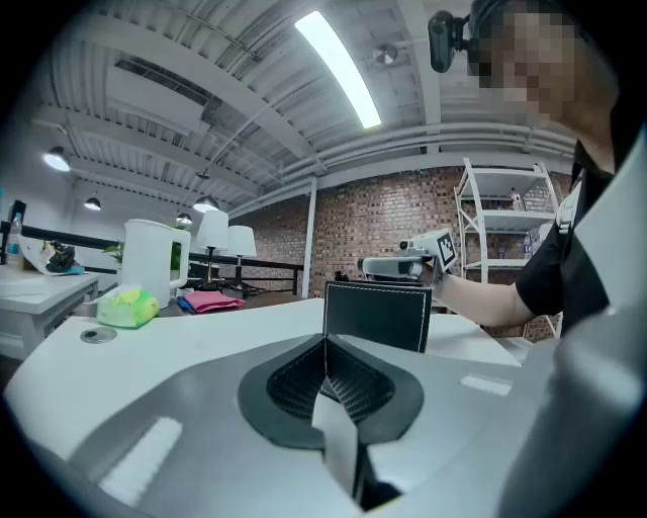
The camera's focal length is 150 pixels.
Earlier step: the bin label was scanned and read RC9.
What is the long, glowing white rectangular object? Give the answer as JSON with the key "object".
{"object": "ceiling light"}
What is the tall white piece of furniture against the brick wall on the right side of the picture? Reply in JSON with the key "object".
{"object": "shelving unit"}
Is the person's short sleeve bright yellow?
No, the person's short sleeve is black.
Can you tell how far the point at (378,316) is from the camera? Report lengths in centimeters.
16
What's the distance from my viewpoint to the surface at (383,186)? Report lengths in centimeters.
225
Verify: the surface at (397,213) has smaller depth from the camera than the surface at (349,183). (Y/N)
Y.
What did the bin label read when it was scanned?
It read RC9.
